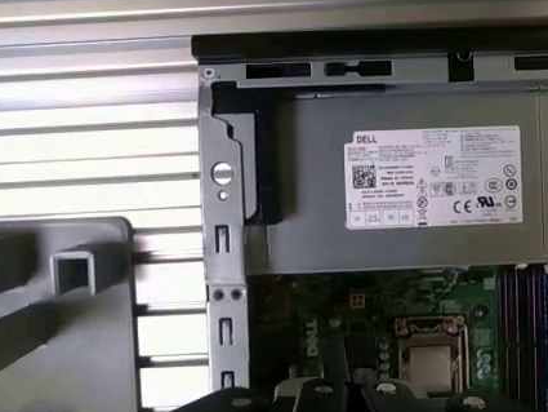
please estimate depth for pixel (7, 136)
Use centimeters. 39.0cm or so.
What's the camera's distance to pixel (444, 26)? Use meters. Approximately 0.364m.
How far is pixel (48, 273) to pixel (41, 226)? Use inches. Roughly 1.4in.
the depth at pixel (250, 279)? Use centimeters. Estimated at 21.9cm.
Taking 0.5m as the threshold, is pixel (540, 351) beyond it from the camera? No.
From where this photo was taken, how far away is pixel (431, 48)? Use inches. Looks like 8.1in.
